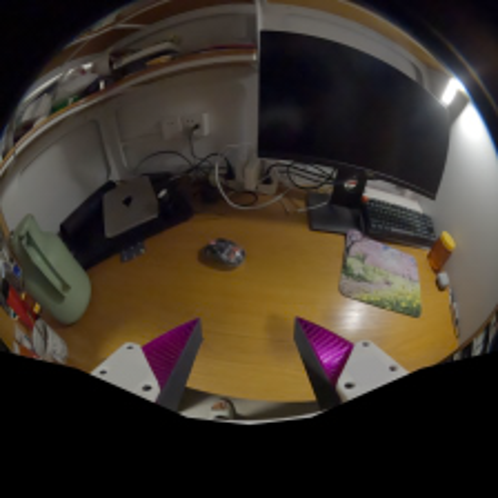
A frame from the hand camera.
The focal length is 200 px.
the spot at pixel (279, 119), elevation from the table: 274 mm
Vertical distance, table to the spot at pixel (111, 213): 57 mm
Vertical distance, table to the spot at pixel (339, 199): 40 mm
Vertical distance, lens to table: 347 mm
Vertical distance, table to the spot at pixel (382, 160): 232 mm
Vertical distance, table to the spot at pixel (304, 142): 228 mm
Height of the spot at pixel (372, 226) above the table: 51 mm
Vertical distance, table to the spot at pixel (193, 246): 0 mm
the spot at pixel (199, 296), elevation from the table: 0 mm
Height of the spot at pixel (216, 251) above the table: 29 mm
